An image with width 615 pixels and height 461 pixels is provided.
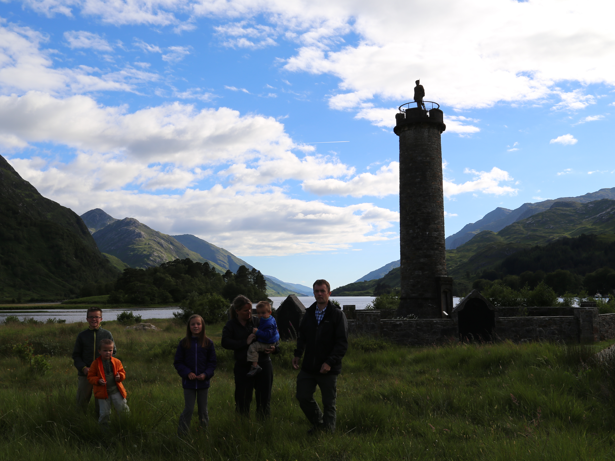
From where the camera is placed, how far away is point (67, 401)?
646 centimetres

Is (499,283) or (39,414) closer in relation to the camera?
(39,414)

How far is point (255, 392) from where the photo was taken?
248 inches

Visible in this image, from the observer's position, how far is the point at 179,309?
260ft

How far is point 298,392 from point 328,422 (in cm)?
56

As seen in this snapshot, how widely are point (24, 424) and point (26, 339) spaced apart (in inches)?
580

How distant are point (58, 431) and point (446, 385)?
6.89 metres

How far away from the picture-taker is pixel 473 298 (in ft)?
54.8

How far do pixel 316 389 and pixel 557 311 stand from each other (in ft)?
54.1

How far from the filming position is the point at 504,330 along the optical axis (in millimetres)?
16293

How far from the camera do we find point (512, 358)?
34.0ft

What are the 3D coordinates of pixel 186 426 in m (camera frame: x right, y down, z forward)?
(-1.58, 2.56, 5.45)

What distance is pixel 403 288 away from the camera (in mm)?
23227

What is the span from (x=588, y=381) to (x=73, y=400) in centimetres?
871

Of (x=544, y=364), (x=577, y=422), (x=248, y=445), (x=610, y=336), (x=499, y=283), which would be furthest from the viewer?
(x=499, y=283)

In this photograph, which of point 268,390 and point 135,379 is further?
point 135,379

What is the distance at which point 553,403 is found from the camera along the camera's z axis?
21.3ft

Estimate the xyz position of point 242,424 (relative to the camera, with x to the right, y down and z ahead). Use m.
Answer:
(-0.84, 2.51, 5.44)

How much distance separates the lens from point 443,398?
7205 mm

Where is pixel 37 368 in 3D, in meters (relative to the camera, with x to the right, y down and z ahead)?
(-7.34, 3.75, 11.31)

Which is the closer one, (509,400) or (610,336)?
(509,400)

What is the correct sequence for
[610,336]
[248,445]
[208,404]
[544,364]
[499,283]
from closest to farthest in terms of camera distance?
[248,445] → [208,404] → [544,364] → [610,336] → [499,283]

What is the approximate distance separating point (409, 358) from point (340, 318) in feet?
24.8
